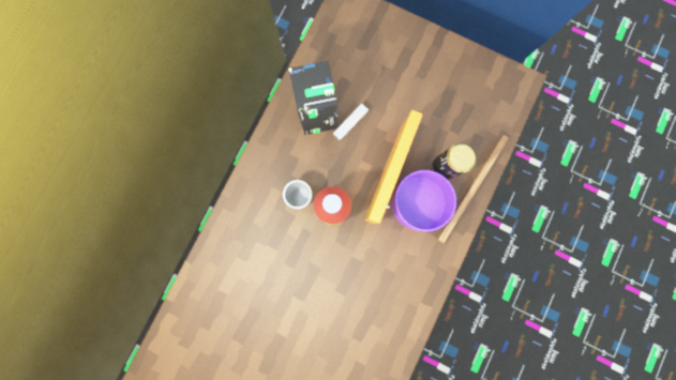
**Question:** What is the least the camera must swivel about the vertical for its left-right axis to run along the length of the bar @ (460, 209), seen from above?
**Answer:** Approximately 57°

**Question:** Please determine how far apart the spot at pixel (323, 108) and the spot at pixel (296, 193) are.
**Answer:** Approximately 22.7 centimeters

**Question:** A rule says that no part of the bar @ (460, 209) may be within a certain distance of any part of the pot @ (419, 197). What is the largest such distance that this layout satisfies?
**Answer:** Approximately 1.3 centimeters

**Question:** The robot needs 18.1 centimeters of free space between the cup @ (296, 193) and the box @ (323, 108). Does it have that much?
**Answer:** No

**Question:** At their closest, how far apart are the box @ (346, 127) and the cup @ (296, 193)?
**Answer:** Approximately 11.7 centimeters

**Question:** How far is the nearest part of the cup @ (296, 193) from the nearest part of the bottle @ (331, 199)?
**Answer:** Approximately 1.0 centimeters

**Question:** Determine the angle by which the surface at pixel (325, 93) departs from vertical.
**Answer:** Approximately 90°

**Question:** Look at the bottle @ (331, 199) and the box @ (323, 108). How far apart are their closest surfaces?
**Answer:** Approximately 12.7 centimeters

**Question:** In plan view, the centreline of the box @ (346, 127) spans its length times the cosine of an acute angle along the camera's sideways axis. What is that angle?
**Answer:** Approximately 47°

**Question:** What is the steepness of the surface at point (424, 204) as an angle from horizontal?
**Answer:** Approximately 0°

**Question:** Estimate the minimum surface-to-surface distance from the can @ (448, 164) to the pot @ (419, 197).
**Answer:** Approximately 0.8 centimeters

